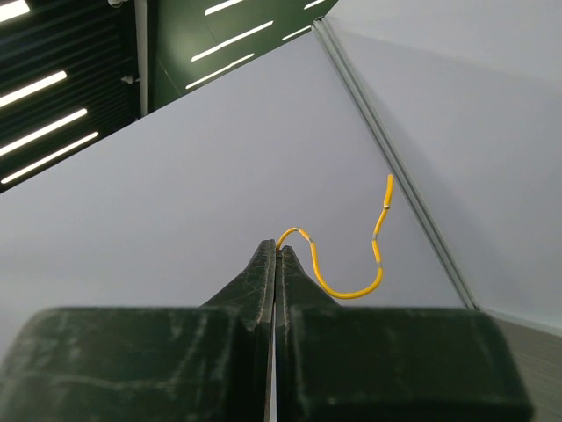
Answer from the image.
How far away does the surface at 440,45 sit from the point where this was shot? Round it. Looks like 27 in.
Find the distance between the surface at 36,251 and the camera. Round it. Approximately 27 in.
Is the surface at 139,69 farther from the camera than the surface at 195,181, or is it the other way around? Probably the surface at 139,69.
In this picture, how far from the camera is the surface at 109,124? Round it. About 168 in from the camera.
How much more distant than the surface at 414,44 is the surface at 131,102? Round it. Something like 134 in.
